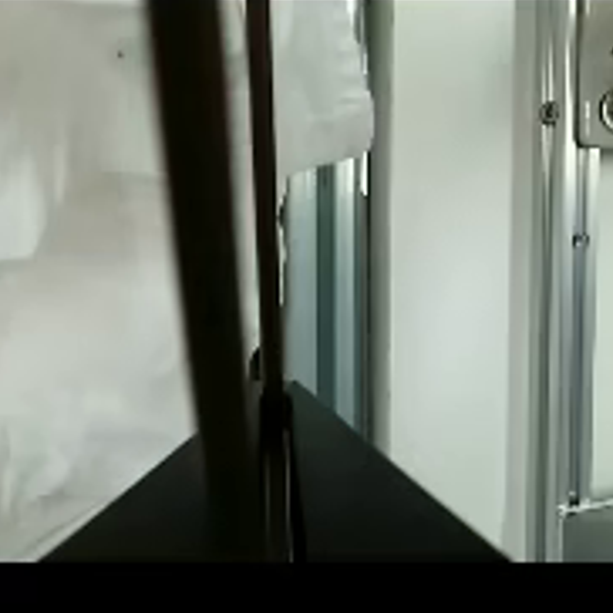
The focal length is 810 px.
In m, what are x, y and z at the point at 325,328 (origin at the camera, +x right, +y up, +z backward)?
(0.007, -0.009, -0.318)

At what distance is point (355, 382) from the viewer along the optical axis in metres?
0.327

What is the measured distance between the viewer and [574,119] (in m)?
0.336

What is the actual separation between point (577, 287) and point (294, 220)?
138mm

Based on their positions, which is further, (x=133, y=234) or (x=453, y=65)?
(x=453, y=65)

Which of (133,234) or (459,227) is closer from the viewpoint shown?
(133,234)

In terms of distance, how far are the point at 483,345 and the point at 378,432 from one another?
60mm

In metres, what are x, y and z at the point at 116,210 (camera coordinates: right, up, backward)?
(-0.057, 0.029, -0.239)

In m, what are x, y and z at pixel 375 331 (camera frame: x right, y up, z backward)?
(0.028, -0.010, -0.329)

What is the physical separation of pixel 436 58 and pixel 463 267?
86 millimetres

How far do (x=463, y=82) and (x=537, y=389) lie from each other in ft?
0.449

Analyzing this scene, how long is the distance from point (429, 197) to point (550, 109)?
0.205 feet

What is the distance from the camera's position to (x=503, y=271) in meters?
0.352

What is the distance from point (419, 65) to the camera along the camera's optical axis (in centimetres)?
32.5

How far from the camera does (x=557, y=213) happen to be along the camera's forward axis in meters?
0.349

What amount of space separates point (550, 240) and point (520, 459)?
0.098 metres

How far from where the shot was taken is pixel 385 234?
0.326 m

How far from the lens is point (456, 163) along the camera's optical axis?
0.337 metres

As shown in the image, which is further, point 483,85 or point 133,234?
point 483,85

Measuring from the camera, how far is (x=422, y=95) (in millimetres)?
327

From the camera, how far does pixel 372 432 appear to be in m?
0.333
